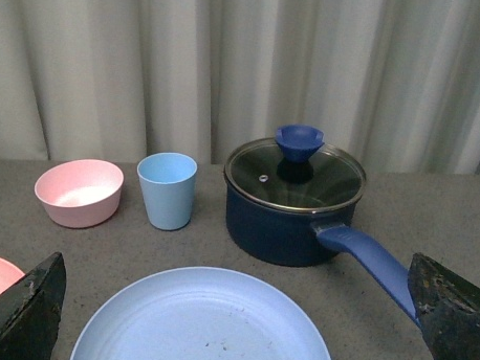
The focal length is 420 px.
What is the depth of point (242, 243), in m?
0.521
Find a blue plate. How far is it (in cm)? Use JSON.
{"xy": [200, 349], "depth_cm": 39.7}
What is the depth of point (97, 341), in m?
0.388
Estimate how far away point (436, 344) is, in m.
0.089
